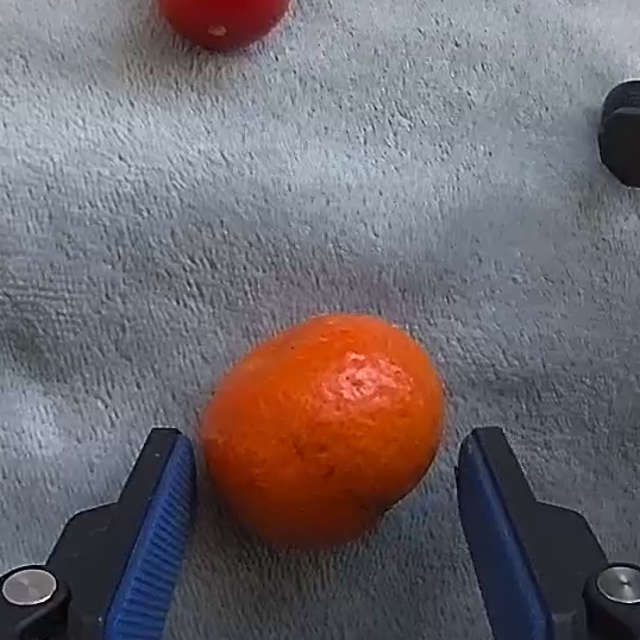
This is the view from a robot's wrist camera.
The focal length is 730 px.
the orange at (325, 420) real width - 1.5 inches.
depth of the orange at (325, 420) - 4.0 inches.
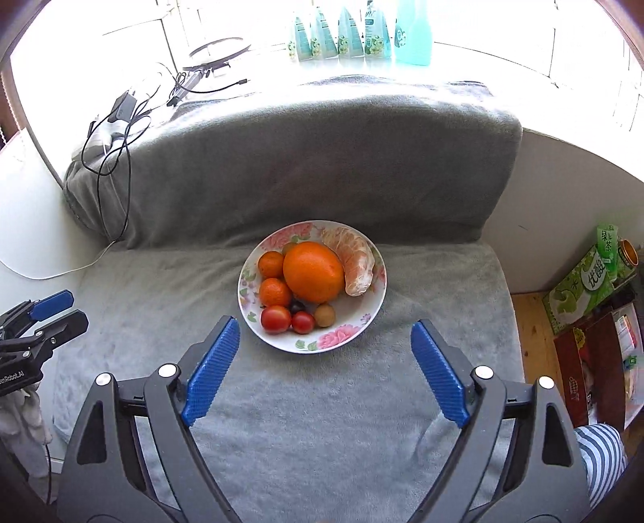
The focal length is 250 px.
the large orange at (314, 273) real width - 2.5 inches.
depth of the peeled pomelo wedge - 11.0 inches.
